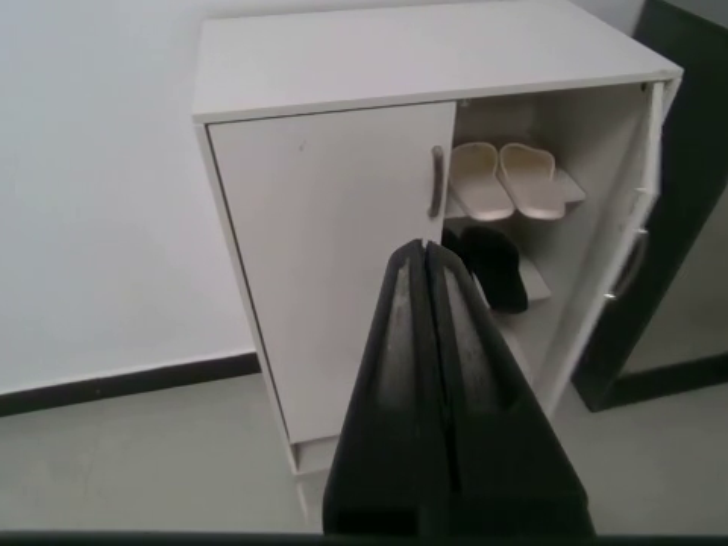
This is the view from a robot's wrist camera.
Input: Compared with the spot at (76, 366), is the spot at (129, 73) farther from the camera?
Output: No
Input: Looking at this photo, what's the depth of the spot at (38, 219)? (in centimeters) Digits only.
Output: 71.5
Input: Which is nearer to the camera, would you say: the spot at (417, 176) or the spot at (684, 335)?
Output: spot at (417, 176)
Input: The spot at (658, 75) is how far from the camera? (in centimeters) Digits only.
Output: 45.8
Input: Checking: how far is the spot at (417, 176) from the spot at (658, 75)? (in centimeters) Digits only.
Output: 24.8
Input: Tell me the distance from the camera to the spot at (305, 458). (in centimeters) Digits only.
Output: 89.8
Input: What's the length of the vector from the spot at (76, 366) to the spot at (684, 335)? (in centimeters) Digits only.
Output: 110.6
